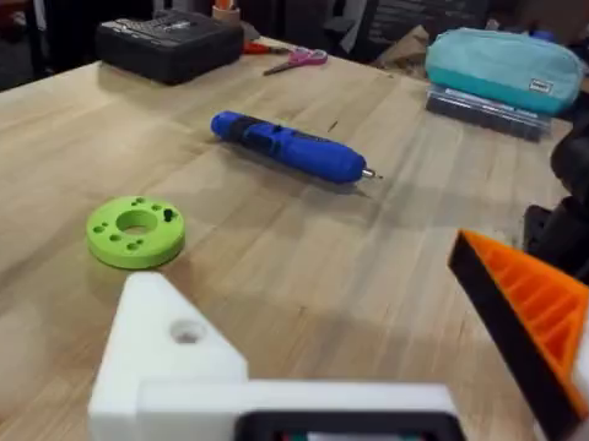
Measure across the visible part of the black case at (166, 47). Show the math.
Real size ≈ 26.5 cm
Opposite edges: (96, 47), (242, 47)
Apparent size = 242 - 96 = 146 px
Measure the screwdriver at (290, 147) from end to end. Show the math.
Real size ≈ 21.8 cm
Opposite edges: (213, 122), (376, 176)
Apparent size = √((376 - 213)² + (176 - 122)²) = 172 px
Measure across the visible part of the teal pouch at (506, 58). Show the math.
Real size ≈ 10.8 cm
Opposite edges: (495, 99), (513, 34)
Apparent size = √((513 - 495)² + (99 - 34)²) = 67 px
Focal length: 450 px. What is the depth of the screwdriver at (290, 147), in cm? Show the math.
Depth = focal length × real size / apparent size = 450 × 21.8 / 172 = 57.0 cm
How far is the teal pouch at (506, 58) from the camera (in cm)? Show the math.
Depth = focal length × real size / apparent size = 450 × 10.8 / 67 = 72.5 cm
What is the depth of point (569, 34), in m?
1.526
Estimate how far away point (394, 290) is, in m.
0.408
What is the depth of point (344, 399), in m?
0.103
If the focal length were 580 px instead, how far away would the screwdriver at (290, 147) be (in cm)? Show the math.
Depth = focal length × real size / apparent size = 580 × 21.8 / 172 = 73.5 cm
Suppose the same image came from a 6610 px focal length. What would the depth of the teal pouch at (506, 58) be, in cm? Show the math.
Depth = focal length × real size / apparent size = 6610 × 10.8 / 67 = 1065.5 cm
